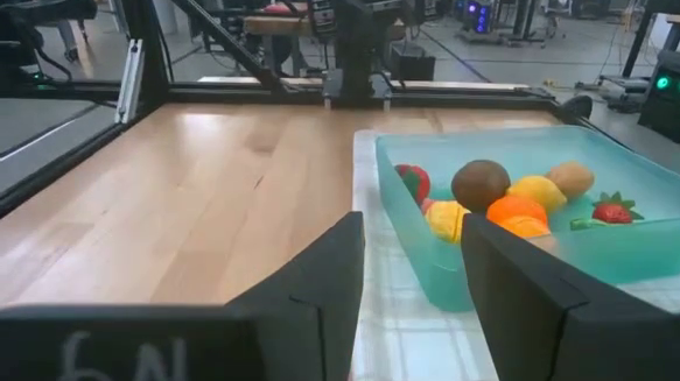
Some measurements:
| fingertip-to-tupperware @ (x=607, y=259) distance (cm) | 23.9 |
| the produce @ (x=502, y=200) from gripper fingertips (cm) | 26.1 |
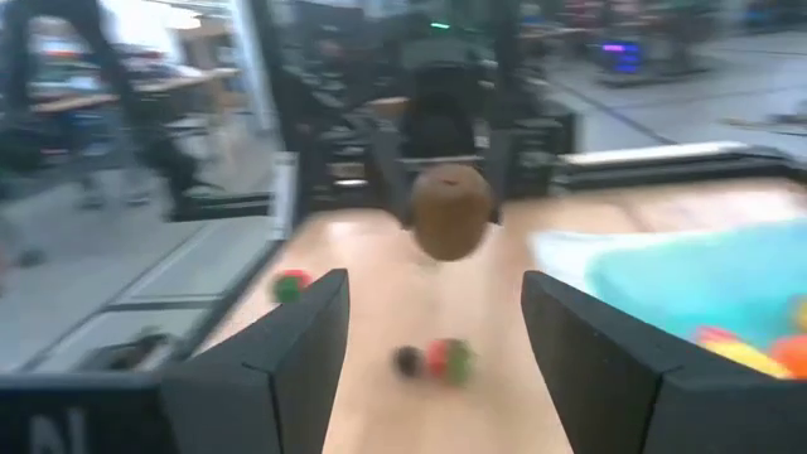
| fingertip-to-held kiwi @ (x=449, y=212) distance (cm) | 13.9 |
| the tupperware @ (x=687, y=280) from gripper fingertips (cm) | 32.7 |
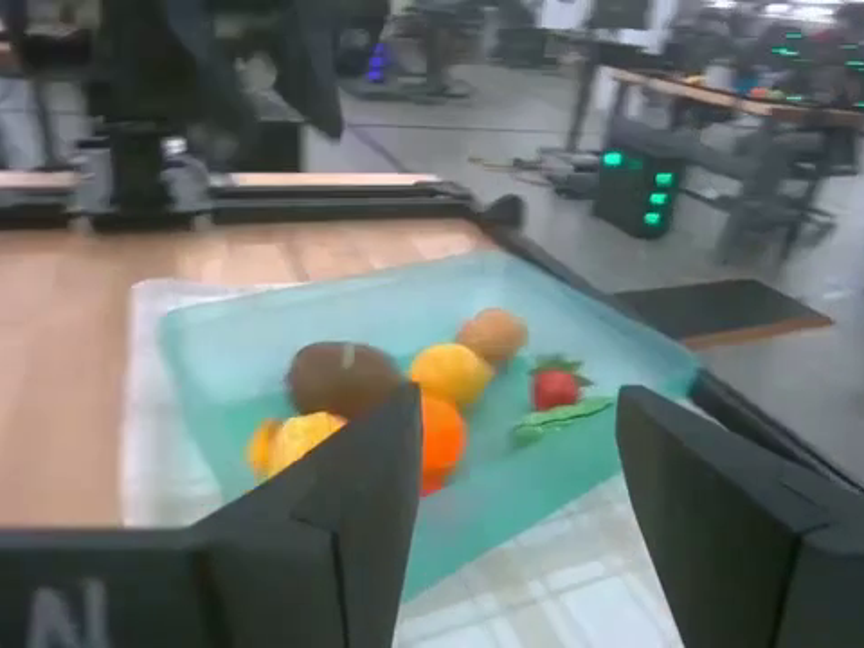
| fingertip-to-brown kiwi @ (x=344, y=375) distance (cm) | 22.9 |
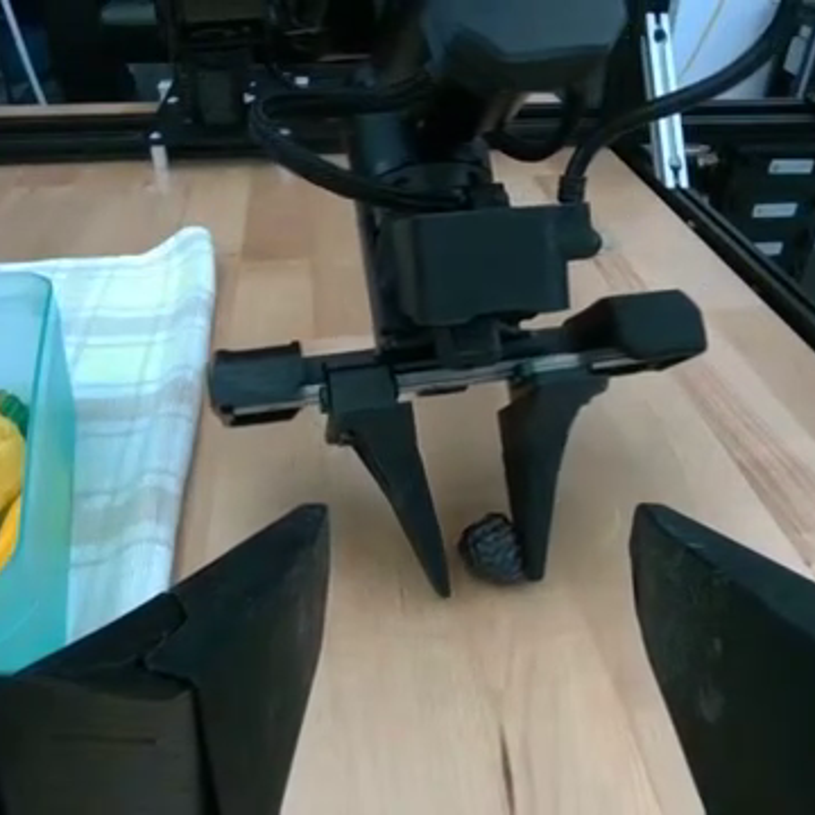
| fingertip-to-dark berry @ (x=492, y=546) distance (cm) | 17.2 |
